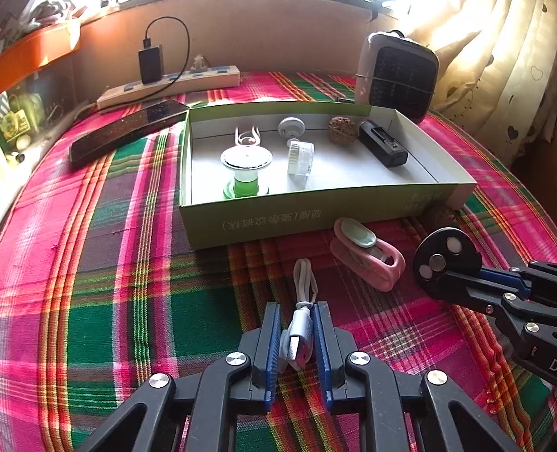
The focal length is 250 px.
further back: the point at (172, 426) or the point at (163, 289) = the point at (163, 289)
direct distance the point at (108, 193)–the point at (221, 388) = 19.6 cm
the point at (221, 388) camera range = 6.2 cm
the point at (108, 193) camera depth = 18.5 cm
